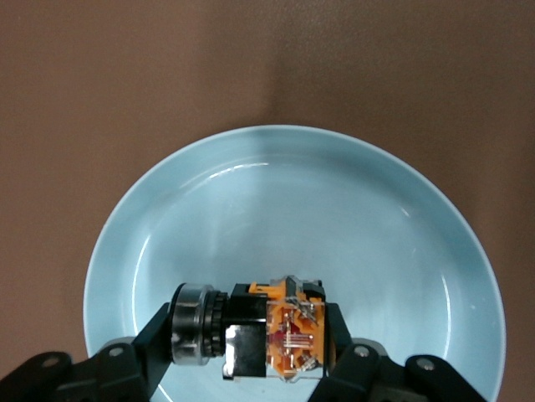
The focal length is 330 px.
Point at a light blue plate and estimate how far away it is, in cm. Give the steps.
Pixel: (261, 204)
Opposite edges: (103, 230), (492, 274)
Size in pixels = sqrt((492 - 103)^2 + (274 - 230)^2) = 391 px
True size ≈ 17.8 cm
Depth = focal length * true size / size in pixels = 330 * 17.8 / 391 = 15.0 cm
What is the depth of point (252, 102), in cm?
15.4
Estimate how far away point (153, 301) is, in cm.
16.6
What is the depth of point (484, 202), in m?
0.145
